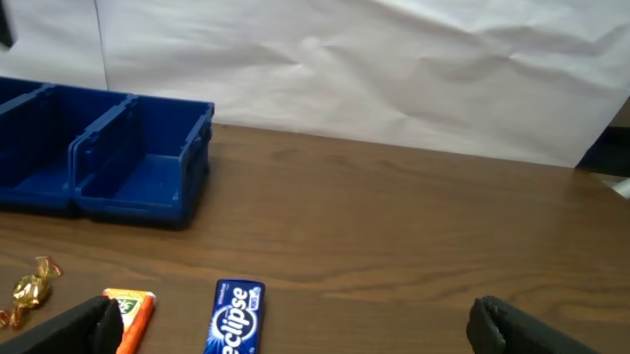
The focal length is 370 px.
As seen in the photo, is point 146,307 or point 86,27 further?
point 86,27

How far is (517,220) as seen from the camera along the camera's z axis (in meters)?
0.490

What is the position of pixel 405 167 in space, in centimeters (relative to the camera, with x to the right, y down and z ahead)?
(13.7, -1.5, 57.6)

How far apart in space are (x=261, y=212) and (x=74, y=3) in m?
0.392

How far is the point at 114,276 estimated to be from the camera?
0.304 m

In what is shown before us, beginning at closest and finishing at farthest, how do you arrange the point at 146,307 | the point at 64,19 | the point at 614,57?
1. the point at 146,307
2. the point at 64,19
3. the point at 614,57

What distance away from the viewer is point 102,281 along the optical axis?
29.8 centimetres

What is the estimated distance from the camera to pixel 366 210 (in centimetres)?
45.5

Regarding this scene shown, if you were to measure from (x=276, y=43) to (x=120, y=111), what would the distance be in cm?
23.6

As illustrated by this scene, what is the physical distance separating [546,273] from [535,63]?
12.48 inches

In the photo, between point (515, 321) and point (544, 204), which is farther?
point (544, 204)

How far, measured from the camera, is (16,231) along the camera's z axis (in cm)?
33.0

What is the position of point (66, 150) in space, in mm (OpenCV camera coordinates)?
(-312, -34, 455)

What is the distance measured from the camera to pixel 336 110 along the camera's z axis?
57.9 cm

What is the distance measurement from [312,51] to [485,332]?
1.629 feet

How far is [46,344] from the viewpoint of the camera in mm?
65

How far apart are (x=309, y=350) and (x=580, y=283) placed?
0.304 metres

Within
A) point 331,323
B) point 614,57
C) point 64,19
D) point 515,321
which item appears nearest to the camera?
point 515,321

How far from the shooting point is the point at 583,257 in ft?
1.446

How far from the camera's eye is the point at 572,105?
23.31 inches

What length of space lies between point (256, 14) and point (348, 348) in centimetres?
42.8

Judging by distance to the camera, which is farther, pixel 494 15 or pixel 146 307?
pixel 494 15

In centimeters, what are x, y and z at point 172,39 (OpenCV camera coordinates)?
(-20.1, -19.4, 51.9)
